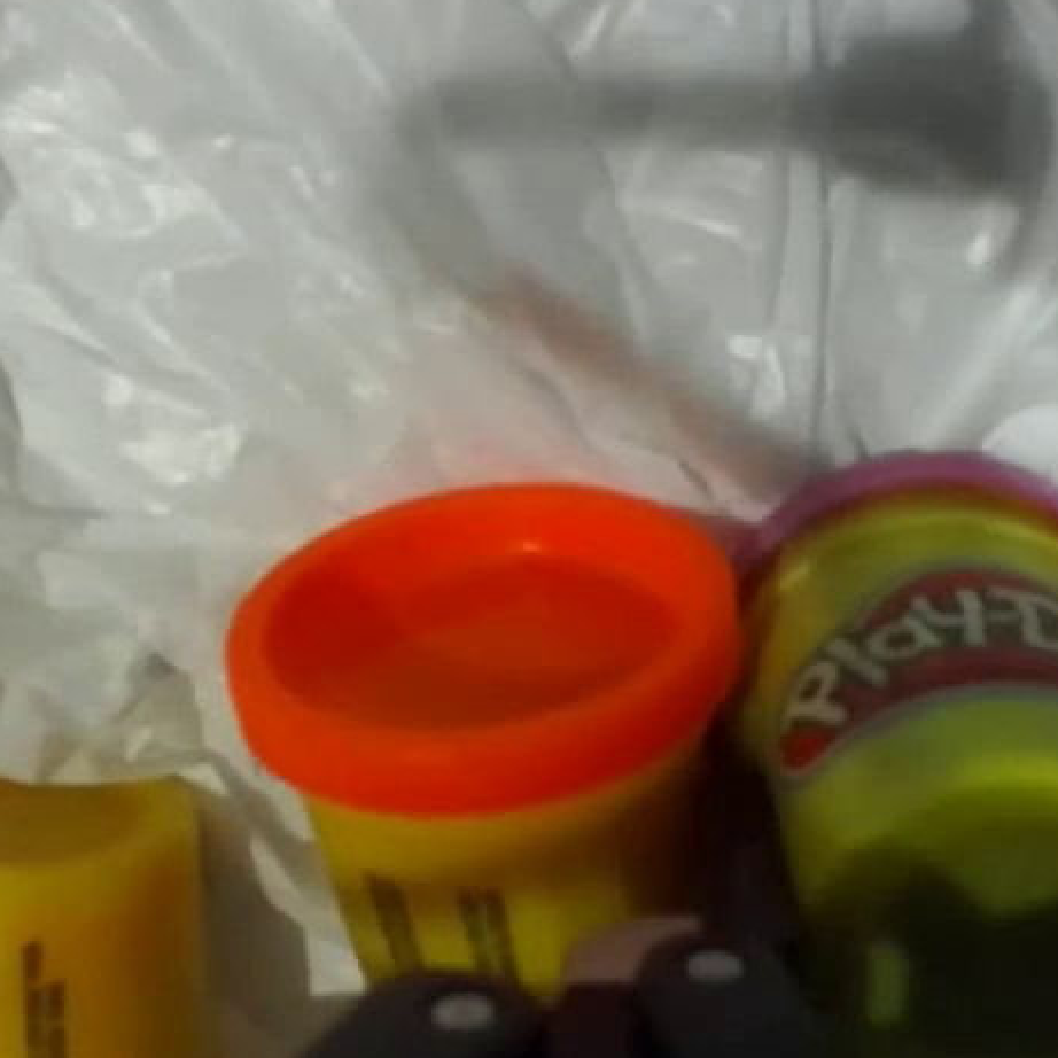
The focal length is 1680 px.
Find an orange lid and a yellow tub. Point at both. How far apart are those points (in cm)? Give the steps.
Orange lid: at (487, 694), depth ≈ 16.3 cm
Yellow tub: at (19, 978), depth ≈ 17.9 cm
Gap in the image plane ≈ 6.0 cm
Depth gap = 17.9 − 16.3 = 1.6 cm
Distance = √(gap in the image plane² + depth gap²) = √(6.0² + 1.6²) = 6.2 cm
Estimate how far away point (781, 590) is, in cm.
17.3
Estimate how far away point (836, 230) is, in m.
0.172
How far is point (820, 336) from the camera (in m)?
0.177
